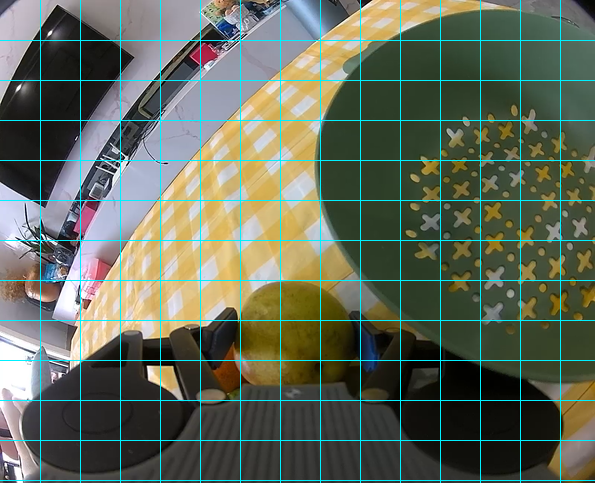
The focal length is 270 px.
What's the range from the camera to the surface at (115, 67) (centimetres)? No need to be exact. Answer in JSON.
{"value_cm": 112}

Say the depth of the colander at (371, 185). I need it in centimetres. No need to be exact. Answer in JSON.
{"value_cm": 15}

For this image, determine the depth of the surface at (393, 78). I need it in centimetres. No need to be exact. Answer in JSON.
{"value_cm": 15}

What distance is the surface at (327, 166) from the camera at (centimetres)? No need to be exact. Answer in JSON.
{"value_cm": 13}

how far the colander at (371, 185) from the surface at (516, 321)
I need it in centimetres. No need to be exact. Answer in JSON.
{"value_cm": 11}

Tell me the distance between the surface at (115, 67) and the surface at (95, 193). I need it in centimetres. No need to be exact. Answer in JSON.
{"value_cm": 95}

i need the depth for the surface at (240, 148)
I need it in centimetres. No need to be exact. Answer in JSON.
{"value_cm": 37}

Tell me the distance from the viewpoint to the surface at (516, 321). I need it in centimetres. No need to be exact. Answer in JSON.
{"value_cm": 11}

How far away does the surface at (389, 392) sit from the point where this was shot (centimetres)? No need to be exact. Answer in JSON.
{"value_cm": 6}

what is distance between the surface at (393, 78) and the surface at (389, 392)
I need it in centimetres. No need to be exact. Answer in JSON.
{"value_cm": 17}

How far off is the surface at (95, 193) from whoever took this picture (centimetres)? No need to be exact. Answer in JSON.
{"value_cm": 166}

